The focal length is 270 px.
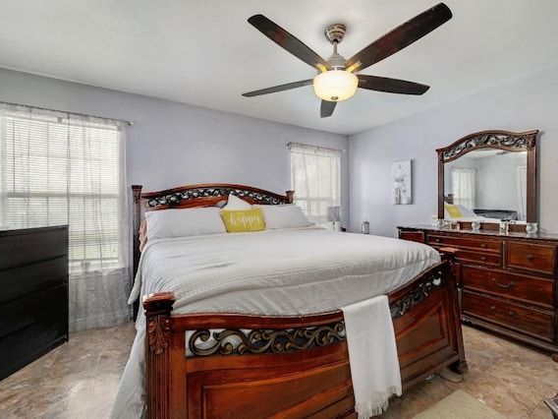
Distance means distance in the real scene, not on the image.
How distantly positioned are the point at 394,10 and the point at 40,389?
135 inches

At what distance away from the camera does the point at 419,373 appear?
163 centimetres

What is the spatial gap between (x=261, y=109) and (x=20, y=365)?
3.37m

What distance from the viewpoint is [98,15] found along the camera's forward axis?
72.9 inches

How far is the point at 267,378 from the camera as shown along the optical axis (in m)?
1.15

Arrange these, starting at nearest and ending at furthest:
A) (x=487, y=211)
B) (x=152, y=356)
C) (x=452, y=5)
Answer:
(x=152, y=356) < (x=452, y=5) < (x=487, y=211)

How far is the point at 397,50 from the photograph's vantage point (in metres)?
1.59

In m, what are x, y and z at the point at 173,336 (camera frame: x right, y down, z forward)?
(-0.38, 0.46, 0.99)

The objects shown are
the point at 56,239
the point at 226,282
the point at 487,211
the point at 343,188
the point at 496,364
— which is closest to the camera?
the point at 226,282

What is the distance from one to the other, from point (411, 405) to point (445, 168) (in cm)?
277

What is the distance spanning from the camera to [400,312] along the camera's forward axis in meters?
1.59

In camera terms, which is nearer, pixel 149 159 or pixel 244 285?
pixel 244 285

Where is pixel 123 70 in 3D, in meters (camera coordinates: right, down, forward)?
(-1.46, -1.31, 2.59)

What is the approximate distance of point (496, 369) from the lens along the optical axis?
195cm

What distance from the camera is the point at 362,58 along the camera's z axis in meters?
1.69

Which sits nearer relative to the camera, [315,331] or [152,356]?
[152,356]

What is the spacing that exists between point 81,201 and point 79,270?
28.2 inches

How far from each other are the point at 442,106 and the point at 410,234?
171cm

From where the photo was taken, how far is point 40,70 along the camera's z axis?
2.63m

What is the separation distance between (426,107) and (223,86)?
8.59 ft

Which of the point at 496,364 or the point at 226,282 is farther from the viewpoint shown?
the point at 496,364

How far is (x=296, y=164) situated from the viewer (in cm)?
421

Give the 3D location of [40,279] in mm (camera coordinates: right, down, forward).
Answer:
(-1965, 581, 2307)
